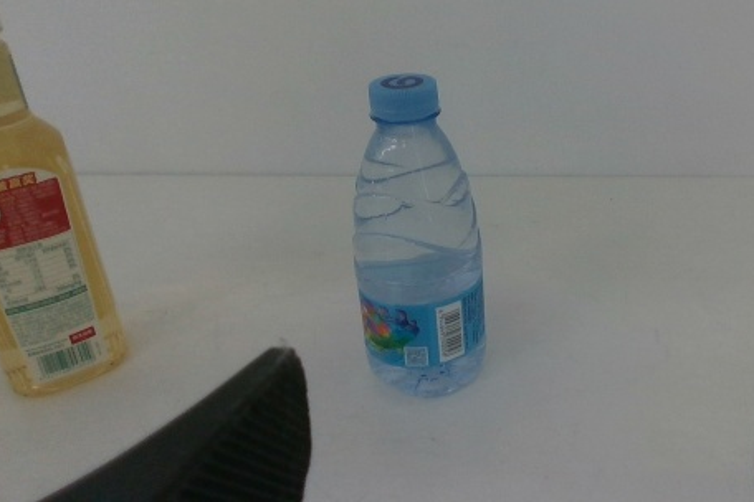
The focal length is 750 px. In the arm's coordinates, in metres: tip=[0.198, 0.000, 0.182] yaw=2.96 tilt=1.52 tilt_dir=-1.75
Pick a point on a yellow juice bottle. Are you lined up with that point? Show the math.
Yellow juice bottle: at (42, 298)
Where the gripper would land if lowered vertically: below the picture
Error right in the picture ≈ -0.240 m
Error up in the picture ≈ 0.234 m
Picture right, in the arm's axes = (cos(yaw), sin(yaw)) = (cos(2.96), sin(2.96)) = (-0.984, 0.181)
Picture up, in the arm's axes = (-sin(yaw), cos(yaw)) = (-0.181, -0.984)
Move = error right × picture right + error up × picture up = -0.240 × (-0.984, 0.181) + 0.234 × (-0.181, -0.984) = (0.194, -0.274) m
Target = tip + move = (0.198, 0.000) + (0.194, -0.274) = (0.392, -0.274) m
Distance to move = √(0.194² + (-0.274)²) = 0.336 m
Lined up (within 0.02 m)? 0.336 ≥ 0.02, so no
